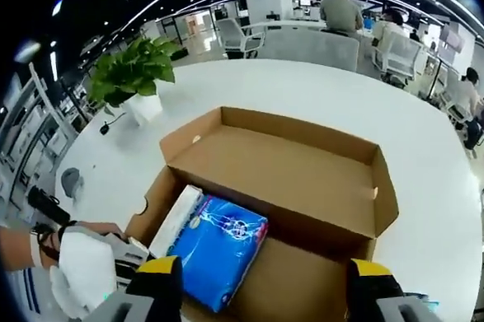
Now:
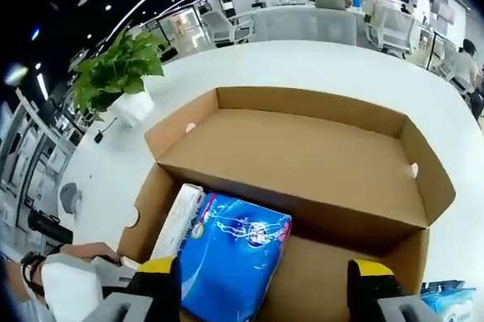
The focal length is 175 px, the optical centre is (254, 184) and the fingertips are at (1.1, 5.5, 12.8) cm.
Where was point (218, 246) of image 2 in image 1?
[209, 237]
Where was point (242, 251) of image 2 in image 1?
[227, 241]
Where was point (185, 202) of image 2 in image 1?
[187, 199]
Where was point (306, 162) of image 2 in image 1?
[283, 180]
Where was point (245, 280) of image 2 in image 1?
[226, 265]
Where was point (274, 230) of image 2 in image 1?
[253, 227]
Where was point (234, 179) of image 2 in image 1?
[227, 187]
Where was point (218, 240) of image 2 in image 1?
[210, 231]
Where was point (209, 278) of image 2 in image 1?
[199, 262]
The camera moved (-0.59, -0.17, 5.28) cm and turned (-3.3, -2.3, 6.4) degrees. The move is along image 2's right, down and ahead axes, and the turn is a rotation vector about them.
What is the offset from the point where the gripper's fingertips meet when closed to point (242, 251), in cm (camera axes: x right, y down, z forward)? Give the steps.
Same point in image 1: (227, 241)
Lens distortion: small
Corrected for the turn = (227, 241) rotated by (3.3, 2.3, -6.4) degrees = (240, 232)
Parallax in y = 232 - 251 = -19 px
Pixels from centre = 232 - 184 = 48 px
Depth = (focal length * move down - pixels from centre * move ahead) / parallax = (175 * (-0.17) - 48 * 5.28) / (-19) = (-29.75 - 253.44) / (-19) = -283.19 / (-19) = 14.9 cm
Right of the camera ~ -1.1 cm
Down from the camera ~ 6.0 cm
Offset = (right, down, depth) - fingertips = (-1.1, 6.0, 14.9) - (1.1, 5.5, 12.8) = (-2.2, 0.5, 2.1) cm
Between the fingers? no
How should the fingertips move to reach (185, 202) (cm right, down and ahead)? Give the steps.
Same point in image 1: (187, 199)
Lens distortion: too large to triangulate
Estimated depth ~ 17.9 cm
Right of the camera ~ -7.5 cm
Down from the camera ~ 1.9 cm
Offset = (right, down, depth) - fingertips = (-7.5, 1.9, 17.9) - (1.1, 5.5, 12.8) = (-8.6, -3.6, 5.1) cm
Between the fingers? no
